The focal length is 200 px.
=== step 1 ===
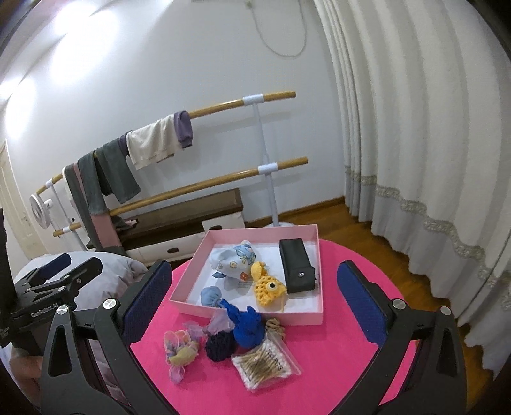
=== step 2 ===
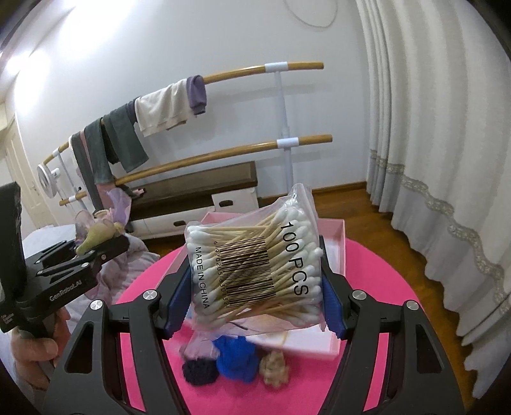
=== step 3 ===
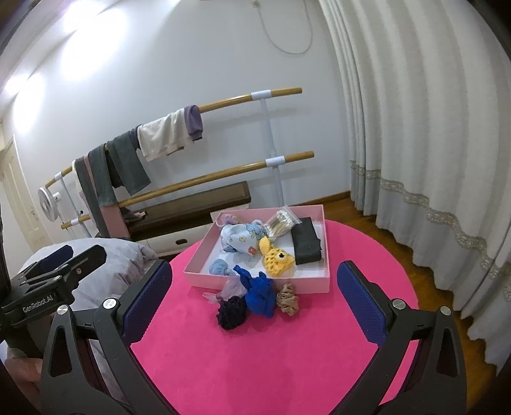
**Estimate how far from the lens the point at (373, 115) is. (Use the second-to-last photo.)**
47.1 inches

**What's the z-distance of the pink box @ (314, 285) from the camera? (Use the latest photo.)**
12.6 inches

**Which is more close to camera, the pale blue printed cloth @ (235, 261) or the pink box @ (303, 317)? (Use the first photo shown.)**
the pink box

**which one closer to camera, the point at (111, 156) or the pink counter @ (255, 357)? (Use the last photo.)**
the pink counter @ (255, 357)

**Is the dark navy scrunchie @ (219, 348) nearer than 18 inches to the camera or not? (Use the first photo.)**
yes

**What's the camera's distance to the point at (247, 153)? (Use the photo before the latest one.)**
46.5 inches

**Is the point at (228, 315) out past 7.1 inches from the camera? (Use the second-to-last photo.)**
no

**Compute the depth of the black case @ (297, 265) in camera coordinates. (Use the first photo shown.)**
15.5 inches

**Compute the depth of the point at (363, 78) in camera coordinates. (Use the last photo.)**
40.4 inches

